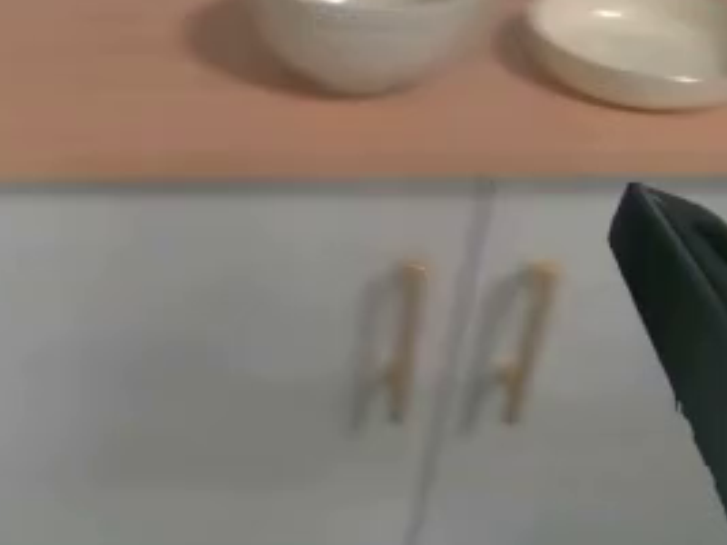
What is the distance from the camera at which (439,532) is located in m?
0.766

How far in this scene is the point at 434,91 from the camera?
525 mm

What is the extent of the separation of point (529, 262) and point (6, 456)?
39.8cm

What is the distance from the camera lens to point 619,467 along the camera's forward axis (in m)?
0.726

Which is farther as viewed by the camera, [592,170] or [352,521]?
[352,521]

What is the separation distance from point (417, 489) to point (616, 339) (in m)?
0.202

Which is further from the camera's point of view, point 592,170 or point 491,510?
point 491,510

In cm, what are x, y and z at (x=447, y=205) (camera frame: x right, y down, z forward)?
(4.5, -3.8, 52.0)

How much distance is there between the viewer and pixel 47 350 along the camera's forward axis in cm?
55.9

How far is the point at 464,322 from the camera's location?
598 mm

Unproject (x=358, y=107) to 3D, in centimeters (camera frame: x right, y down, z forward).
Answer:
(-0.5, -9.3, 50.3)

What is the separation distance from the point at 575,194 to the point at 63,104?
296 mm

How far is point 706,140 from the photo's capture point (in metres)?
0.512

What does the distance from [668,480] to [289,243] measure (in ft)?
1.320

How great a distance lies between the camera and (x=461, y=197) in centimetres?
51.6

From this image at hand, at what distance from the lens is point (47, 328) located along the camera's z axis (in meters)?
0.545

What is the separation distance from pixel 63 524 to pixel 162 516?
0.082 meters

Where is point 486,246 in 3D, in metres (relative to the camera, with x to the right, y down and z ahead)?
(0.071, -0.016, 0.551)

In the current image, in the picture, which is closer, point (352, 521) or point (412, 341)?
point (412, 341)

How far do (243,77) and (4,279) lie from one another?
18.9cm

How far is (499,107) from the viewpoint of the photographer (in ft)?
1.701
